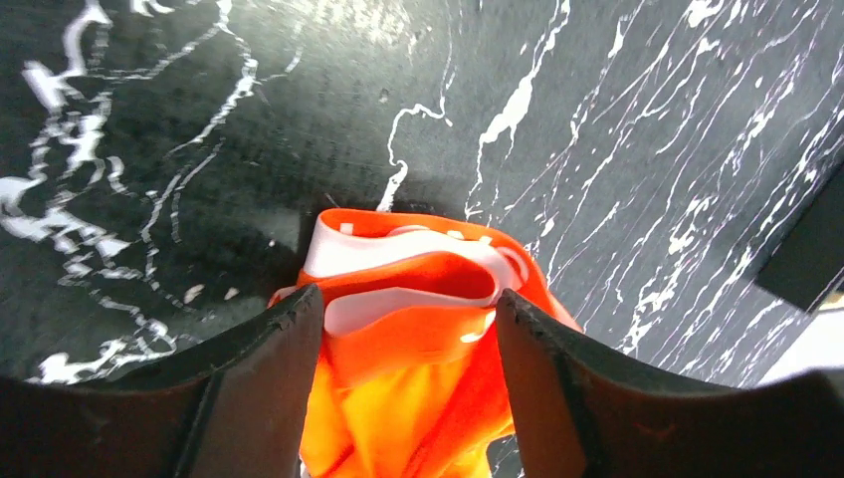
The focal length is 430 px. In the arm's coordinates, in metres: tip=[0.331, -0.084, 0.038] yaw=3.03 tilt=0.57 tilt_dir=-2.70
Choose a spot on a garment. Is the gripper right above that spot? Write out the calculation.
Garment: at (411, 273)
Going straight down, the gripper lands at: (407, 294)
Error right in the image ≈ 0.003 m
Error up in the image ≈ 0.006 m
Image right, in the arm's axes = (cos(yaw), sin(yaw)) = (cos(3.03), sin(3.03)) = (-0.994, 0.111)
Image up, in the arm's axes = (-sin(yaw), cos(yaw)) = (-0.111, -0.994)
Move = error right · image right + error up · image up = 0.003 · (-0.994, 0.111) + 0.006 · (-0.111, -0.994) = (-0.004, -0.006) m
New position = tip + move = (0.331, -0.084) + (-0.004, -0.006) = (0.327, -0.090) m
Distance to move = √((-0.004)² + (-0.006)²) = 0.007 m
Lined up (within 0.02 m)? 0.007 < 0.02, so yes
